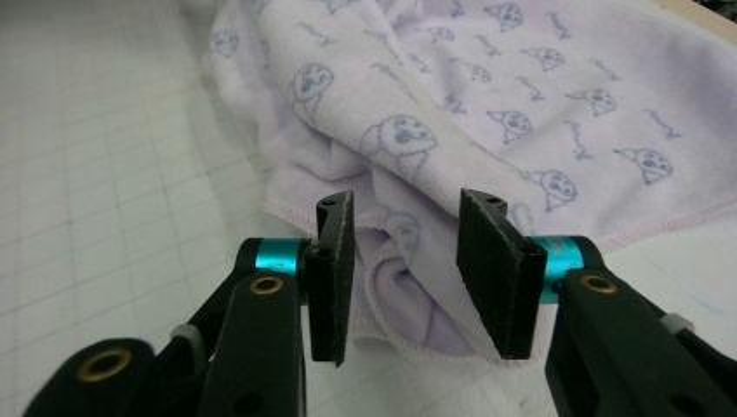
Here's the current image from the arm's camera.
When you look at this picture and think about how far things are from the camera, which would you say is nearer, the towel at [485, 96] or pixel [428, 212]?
Pretty sure it's pixel [428, 212].
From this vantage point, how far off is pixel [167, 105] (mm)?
About 241 mm.
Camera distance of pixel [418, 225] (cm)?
Estimated at 14.2 cm.
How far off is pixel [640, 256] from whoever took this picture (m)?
It's 0.183 m away.
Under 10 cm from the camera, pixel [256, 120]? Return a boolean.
false
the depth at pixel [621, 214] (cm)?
Roughly 19.5 cm from the viewpoint.
